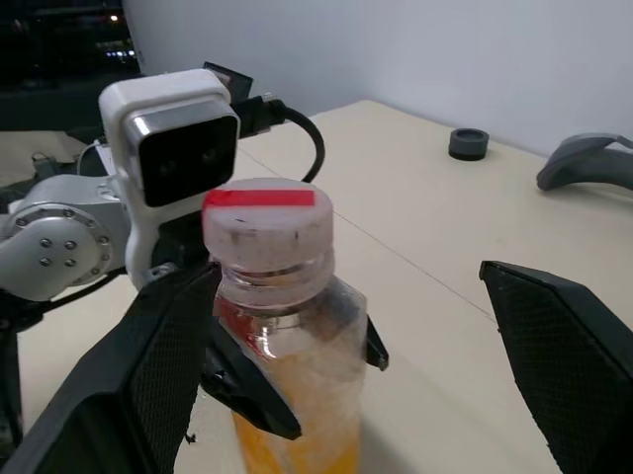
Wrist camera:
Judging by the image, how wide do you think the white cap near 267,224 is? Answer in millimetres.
About 36 mm.
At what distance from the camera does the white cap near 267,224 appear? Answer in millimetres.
About 101 mm.
